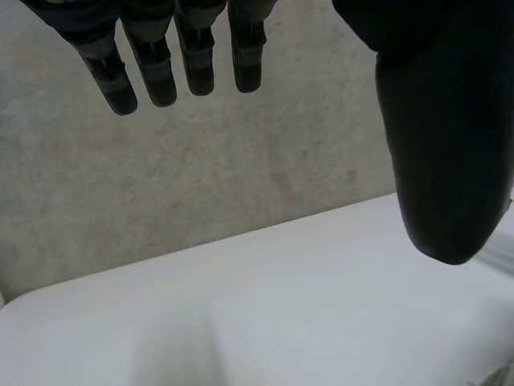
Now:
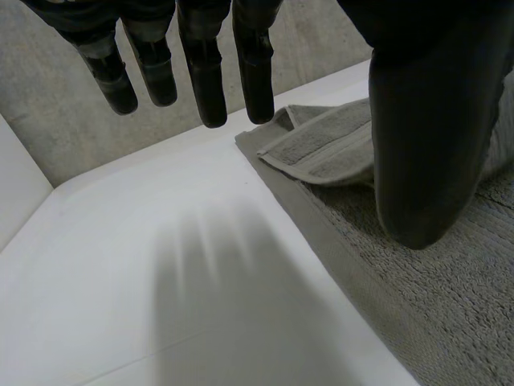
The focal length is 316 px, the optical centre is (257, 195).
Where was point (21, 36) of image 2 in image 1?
[13, 163]
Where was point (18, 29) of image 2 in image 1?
[12, 157]
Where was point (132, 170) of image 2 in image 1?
[87, 307]
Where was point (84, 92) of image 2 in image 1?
[61, 214]
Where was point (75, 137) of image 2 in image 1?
[41, 254]
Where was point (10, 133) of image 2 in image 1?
out of view
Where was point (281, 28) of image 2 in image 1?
[257, 177]
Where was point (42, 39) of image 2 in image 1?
[33, 166]
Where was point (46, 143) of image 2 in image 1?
[9, 257]
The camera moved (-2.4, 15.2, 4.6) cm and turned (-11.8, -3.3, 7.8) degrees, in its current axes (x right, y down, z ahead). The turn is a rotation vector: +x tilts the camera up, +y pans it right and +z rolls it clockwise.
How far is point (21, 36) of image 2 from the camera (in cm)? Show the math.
In image 1: (13, 163)
Lens distortion: small
Corrected for the turn = (13, 163) rotated by (11.8, 3.3, -7.8) degrees = (27, 131)
Shift in y = 131 - 36 = 95 px
Pixels from centre = 131 - 195 = -64 px
Depth = (focal length × move down - pixels from centre × move ahead) / shift = (316 × 15.2 - (-64) × 4.6) / 95 = (4803.2 - (-294.4)) / 95 = 5097.6 / 95 = 53.7 cm
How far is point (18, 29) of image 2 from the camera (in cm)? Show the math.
In image 1: (12, 157)
Lens distortion: small
Corrected for the turn = (12, 157) rotated by (11.8, 3.3, -7.8) degrees = (25, 125)
Shift in y = 125 - 29 = 96 px
Pixels from centre = 125 - 195 = -70 px
Depth = (focal length × move down - pixels from centre × move ahead) / shift = (316 × 15.2 - (-70) × 4.6) / 96 = (4803.2 - (-322)) / 96 = 5125.2 / 96 = 53.4 cm
